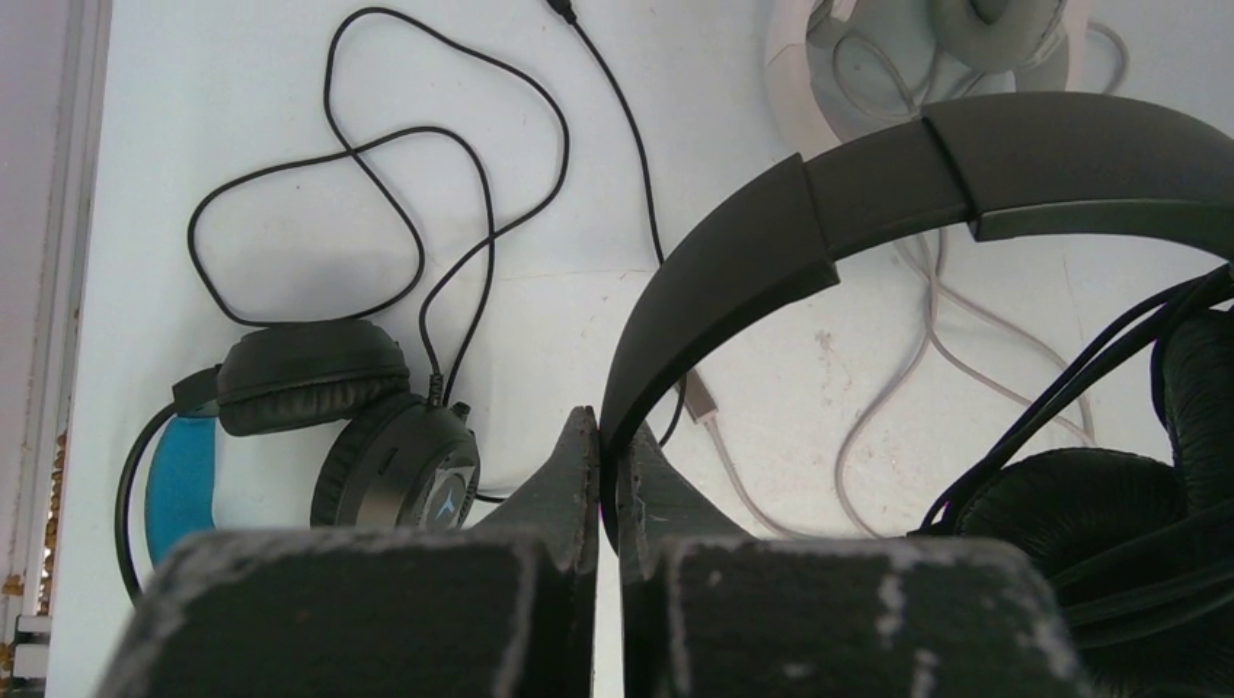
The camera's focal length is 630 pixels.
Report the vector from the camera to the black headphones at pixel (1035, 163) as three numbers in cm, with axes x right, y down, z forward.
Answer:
(5.0, -2.3, 7.5)
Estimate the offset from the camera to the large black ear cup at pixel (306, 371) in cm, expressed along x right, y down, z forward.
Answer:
(-16.1, 1.1, 31.8)
